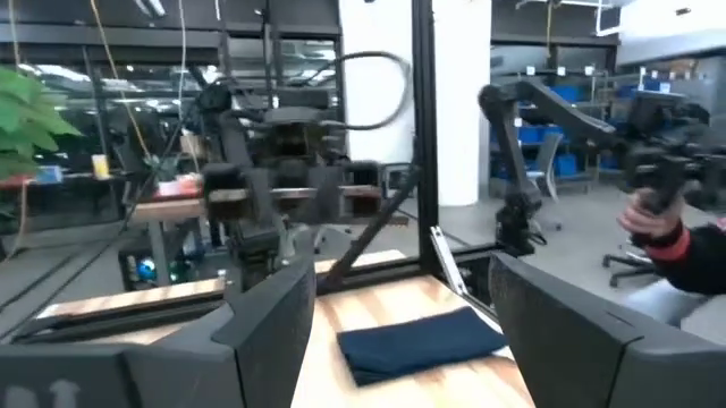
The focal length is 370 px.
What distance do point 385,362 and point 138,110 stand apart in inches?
174.04

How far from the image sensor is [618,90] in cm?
541.4

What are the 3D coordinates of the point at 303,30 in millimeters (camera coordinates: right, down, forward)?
(-827, -2319, 4770)

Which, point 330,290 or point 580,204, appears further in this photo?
point 580,204

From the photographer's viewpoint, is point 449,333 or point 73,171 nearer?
point 449,333

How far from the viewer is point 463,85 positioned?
5.180 metres

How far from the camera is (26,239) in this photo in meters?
3.752

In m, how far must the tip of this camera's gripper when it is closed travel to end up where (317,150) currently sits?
0.309

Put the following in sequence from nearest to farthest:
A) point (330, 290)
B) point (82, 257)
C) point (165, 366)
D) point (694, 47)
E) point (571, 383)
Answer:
1. point (165, 366)
2. point (571, 383)
3. point (330, 290)
4. point (82, 257)
5. point (694, 47)

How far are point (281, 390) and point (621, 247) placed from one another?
4165 mm

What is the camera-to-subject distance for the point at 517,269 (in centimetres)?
9.3

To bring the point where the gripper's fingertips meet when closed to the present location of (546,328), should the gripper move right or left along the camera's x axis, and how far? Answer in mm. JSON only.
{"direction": "right", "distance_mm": 28}

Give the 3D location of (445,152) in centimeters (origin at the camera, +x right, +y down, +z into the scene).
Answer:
(111.0, -78.2, 520.6)

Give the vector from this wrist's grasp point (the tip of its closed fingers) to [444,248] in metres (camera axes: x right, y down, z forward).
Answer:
(0.154, 0.068, 0.672)

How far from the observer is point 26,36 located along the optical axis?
3.798 metres

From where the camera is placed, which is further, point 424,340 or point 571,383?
point 424,340

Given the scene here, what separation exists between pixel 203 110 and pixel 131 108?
13.278 feet

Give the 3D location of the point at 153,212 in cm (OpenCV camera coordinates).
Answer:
(-105.7, 2.4, 181.0)

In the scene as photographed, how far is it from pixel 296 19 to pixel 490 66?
9.645ft

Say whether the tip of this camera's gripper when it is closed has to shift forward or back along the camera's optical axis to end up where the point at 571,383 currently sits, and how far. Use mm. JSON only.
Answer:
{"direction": "back", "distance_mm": 39}

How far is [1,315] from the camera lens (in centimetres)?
256.2

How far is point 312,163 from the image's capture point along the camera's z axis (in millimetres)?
404

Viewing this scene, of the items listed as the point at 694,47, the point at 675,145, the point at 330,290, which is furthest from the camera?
the point at 694,47

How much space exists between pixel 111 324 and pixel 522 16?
643.4 centimetres

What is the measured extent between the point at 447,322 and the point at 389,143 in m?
4.502

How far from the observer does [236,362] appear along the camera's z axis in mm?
58

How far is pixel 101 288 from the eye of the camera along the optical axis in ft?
9.042
